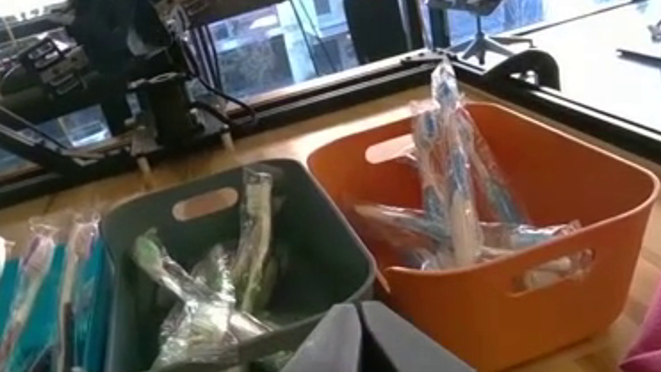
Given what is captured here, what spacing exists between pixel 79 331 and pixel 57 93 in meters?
0.28

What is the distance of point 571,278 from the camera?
0.869 feet

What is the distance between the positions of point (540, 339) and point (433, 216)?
0.10 meters

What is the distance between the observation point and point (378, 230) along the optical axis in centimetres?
38.1

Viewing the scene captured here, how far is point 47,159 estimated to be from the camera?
69.0cm

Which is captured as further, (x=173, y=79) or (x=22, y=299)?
(x=173, y=79)

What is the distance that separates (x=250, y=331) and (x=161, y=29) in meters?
0.38

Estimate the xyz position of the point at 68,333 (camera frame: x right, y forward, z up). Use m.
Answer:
(-0.154, 0.326, -0.087)

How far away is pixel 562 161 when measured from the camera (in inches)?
13.88

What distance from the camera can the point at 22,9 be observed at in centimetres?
319.7

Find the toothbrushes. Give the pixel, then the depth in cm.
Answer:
[196,289], 29.5 cm

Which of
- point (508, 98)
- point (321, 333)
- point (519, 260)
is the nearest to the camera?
point (321, 333)

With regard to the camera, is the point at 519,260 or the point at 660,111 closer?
the point at 519,260

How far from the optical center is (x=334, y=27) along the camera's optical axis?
3.69m

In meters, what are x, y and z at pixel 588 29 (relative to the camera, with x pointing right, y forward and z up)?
(1.716, 3.928, 1.036)

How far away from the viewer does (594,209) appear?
33.0 centimetres

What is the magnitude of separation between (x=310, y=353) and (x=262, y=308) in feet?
0.88

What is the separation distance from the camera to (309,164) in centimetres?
40.2
